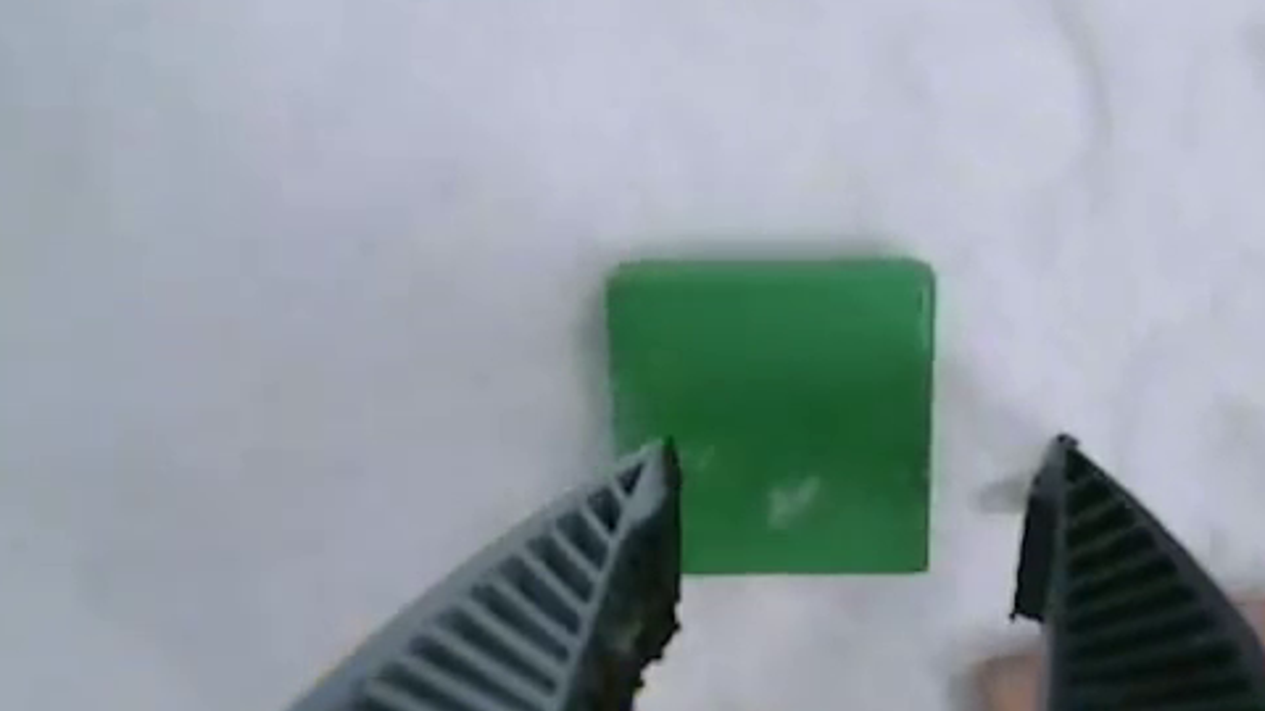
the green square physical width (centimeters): 3.7
